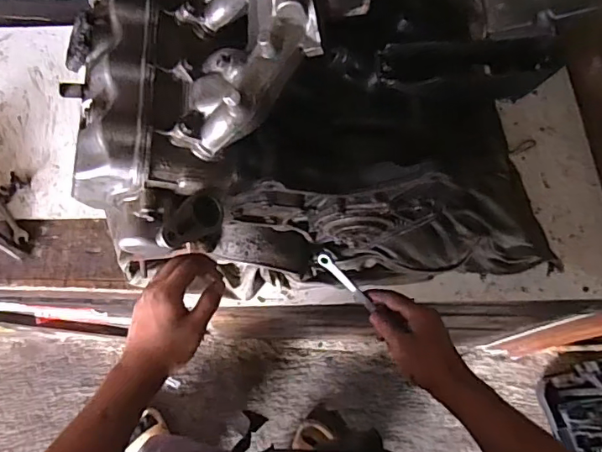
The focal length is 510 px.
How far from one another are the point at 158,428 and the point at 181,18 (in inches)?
41.77

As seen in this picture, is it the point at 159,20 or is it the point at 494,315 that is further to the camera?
the point at 494,315

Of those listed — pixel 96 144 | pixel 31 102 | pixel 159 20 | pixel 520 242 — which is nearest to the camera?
pixel 96 144

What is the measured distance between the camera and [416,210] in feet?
1.894

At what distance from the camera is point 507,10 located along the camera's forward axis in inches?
21.82

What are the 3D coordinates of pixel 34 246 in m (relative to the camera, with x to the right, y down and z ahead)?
(-0.401, 0.031, 0.730)

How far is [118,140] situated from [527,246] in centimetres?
54.3

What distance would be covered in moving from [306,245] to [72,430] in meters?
0.379

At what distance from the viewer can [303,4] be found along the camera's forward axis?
0.453m

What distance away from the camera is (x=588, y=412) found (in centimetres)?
130.8

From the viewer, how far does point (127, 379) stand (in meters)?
0.463

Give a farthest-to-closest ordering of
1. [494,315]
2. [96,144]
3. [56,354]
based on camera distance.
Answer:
[56,354] → [494,315] → [96,144]

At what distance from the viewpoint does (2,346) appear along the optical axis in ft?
4.239

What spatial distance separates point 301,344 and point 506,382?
51.6 centimetres

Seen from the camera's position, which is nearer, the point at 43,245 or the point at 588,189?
the point at 43,245

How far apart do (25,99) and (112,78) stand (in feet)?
1.394

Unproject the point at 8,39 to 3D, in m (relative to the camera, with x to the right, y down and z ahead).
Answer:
(-0.500, -0.318, 0.802)

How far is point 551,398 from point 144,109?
123.1 cm

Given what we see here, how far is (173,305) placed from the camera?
1.613ft

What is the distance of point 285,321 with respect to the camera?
1362 mm

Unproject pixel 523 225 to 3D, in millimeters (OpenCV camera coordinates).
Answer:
(298, -3, 731)

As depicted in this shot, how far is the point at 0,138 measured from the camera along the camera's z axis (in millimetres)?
774

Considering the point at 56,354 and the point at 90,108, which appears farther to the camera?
the point at 56,354
